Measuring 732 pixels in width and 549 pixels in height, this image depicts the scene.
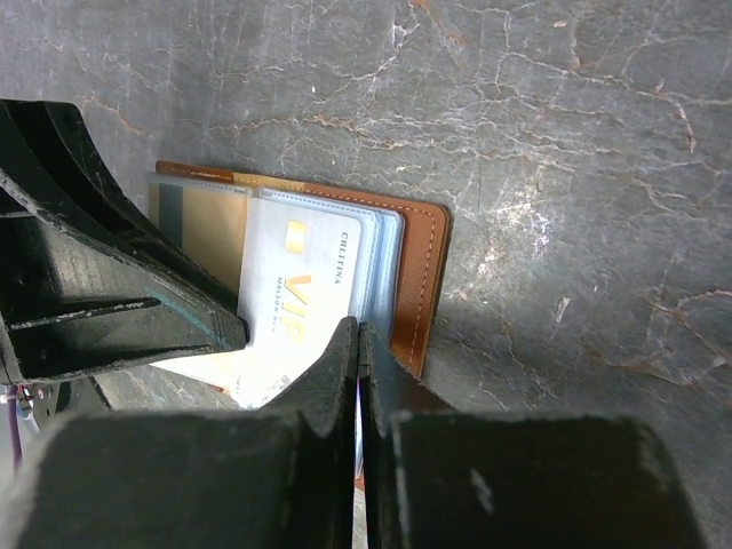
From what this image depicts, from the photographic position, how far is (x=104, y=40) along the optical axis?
262 millimetres

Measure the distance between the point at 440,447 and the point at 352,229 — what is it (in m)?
0.119

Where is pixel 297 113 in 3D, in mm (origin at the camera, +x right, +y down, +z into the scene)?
(-26, -63, 172)

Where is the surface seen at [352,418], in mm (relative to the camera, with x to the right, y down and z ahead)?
(-2, 23, 72)

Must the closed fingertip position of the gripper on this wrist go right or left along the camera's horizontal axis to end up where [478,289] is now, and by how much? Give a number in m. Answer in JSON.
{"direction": "right", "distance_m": 0.036}

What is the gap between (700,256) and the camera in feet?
0.329

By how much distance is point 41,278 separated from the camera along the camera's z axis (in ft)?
0.534

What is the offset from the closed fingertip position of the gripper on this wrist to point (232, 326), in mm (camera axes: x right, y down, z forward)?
(-49, 2, 27)

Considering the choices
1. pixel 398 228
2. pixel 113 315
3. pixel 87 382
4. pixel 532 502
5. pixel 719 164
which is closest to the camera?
pixel 532 502

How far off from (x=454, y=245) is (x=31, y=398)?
0.418m

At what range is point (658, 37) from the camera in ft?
0.332

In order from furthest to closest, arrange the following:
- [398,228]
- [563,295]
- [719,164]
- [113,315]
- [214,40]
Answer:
[214,40]
[113,315]
[398,228]
[563,295]
[719,164]

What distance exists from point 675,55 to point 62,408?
0.425m

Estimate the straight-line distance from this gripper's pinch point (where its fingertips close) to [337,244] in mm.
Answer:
29

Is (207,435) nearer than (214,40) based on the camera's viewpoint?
Yes

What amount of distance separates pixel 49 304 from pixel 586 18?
0.196m

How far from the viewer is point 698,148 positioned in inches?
3.89

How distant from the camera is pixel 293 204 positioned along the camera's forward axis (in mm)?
164

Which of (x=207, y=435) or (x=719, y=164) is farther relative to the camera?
(x=719, y=164)

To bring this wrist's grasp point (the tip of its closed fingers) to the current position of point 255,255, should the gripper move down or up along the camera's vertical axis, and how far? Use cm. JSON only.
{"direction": "up", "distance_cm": 2.6}

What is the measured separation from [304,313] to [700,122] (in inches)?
4.96

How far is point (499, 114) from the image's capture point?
0.125 meters

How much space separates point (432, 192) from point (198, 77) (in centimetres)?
13.8

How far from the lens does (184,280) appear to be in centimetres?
17.1

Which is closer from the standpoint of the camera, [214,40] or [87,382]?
[214,40]

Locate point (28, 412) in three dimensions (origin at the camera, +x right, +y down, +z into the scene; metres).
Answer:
(-0.310, 0.125, 0.408)

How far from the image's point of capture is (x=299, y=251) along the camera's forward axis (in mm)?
163
